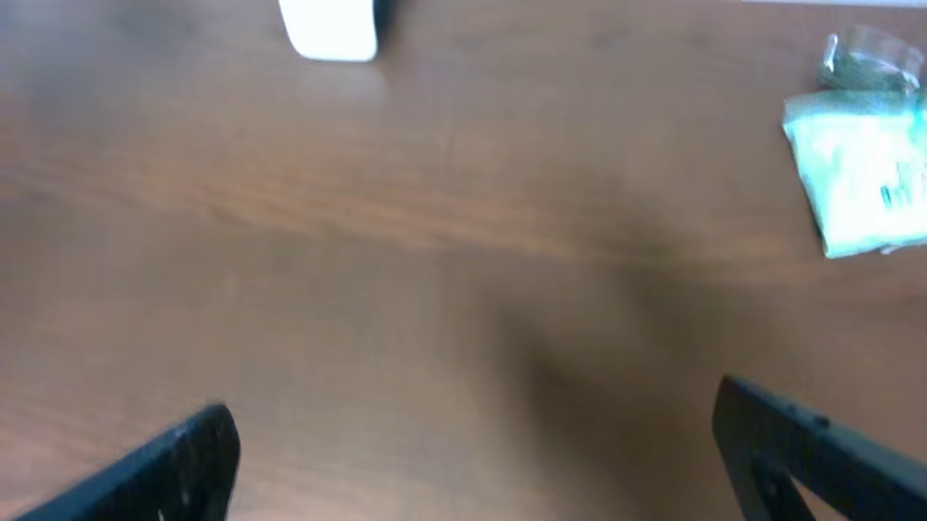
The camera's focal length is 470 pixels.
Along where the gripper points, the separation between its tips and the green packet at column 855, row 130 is 27.4 cm.
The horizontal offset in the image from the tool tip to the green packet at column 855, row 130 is 28.4 cm right.
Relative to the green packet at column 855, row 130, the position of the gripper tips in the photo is lower.
